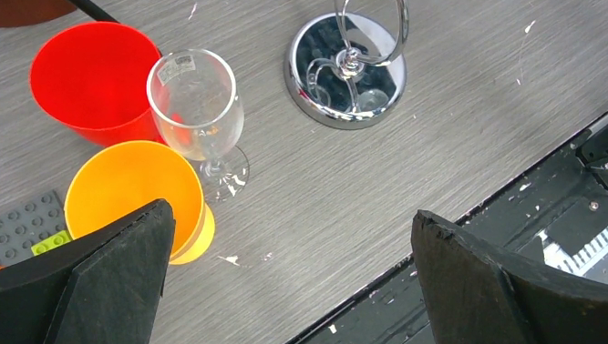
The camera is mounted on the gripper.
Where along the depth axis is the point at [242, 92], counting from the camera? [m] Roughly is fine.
Looks like 0.45 meters.
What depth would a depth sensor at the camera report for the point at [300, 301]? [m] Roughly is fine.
Roughly 0.41 meters.
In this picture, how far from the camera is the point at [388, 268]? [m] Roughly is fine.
I'd say 0.43 meters.
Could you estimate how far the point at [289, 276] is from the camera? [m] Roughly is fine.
0.41 meters or so.
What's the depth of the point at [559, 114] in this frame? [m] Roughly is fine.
0.51 meters or so.
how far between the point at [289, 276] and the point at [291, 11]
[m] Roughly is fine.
Best guess: 0.32 meters.
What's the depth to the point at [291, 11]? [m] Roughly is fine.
About 0.48 meters.
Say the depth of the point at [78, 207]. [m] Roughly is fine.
Close to 0.25 meters.
